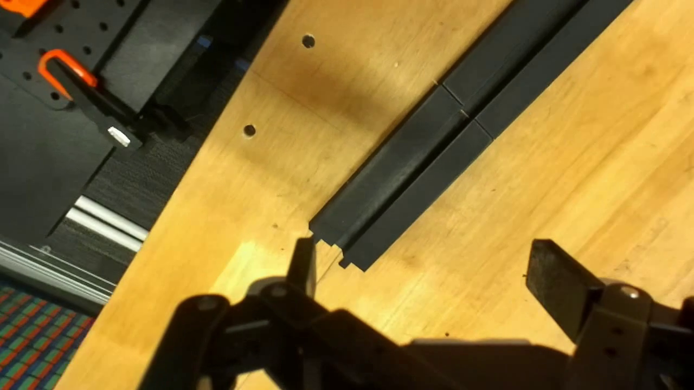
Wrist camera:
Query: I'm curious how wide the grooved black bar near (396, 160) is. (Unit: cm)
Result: 3.5
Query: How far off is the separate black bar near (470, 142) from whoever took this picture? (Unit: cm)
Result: 31.6
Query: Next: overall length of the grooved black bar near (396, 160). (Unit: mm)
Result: 156
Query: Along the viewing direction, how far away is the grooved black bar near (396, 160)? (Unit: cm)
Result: 31.7
